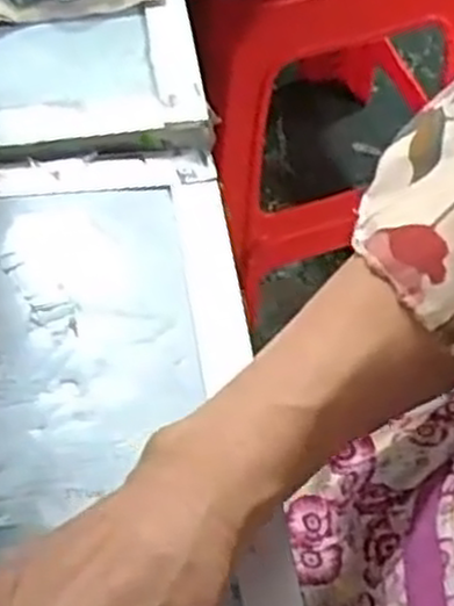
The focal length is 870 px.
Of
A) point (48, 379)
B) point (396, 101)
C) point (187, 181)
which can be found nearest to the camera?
point (48, 379)

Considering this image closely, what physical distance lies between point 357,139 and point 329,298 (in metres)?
1.047

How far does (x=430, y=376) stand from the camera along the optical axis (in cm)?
34.3

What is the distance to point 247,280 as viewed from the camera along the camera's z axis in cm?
106.2

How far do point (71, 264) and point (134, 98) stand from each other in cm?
15.3

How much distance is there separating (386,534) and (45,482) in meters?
0.146

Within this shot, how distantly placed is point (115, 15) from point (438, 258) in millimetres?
279

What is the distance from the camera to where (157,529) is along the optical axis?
288 millimetres

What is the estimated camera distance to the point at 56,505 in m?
0.360

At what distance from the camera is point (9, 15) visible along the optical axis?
50.4cm

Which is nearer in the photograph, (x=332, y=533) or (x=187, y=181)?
(x=332, y=533)

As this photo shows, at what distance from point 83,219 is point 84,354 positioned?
0.272ft

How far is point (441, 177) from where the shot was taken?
1.213ft

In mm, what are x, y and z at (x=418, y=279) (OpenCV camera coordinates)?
(72, -9, 331)

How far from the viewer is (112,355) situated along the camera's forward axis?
399 mm

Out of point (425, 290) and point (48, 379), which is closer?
point (425, 290)

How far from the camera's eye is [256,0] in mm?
786

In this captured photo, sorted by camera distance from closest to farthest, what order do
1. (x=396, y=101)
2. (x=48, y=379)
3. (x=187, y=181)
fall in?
(x=48, y=379) < (x=187, y=181) < (x=396, y=101)

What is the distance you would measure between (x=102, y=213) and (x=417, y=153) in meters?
0.164

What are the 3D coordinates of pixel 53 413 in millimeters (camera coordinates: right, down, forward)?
(-76, 49, 379)

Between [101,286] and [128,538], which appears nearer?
[128,538]

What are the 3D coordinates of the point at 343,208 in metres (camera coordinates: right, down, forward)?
(0.136, -0.111, 1.039)

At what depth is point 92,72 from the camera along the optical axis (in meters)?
0.513
